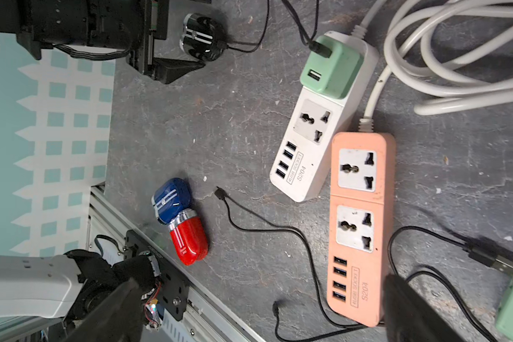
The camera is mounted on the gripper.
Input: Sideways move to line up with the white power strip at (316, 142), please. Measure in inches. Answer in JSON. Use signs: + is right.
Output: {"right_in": 2.2}
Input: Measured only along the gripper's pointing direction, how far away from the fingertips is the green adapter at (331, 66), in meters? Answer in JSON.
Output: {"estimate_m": 0.160}
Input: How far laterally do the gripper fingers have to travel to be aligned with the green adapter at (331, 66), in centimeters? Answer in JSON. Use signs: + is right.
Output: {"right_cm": 5.5}
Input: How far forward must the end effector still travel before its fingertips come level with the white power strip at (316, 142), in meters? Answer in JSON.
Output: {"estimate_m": 0.189}
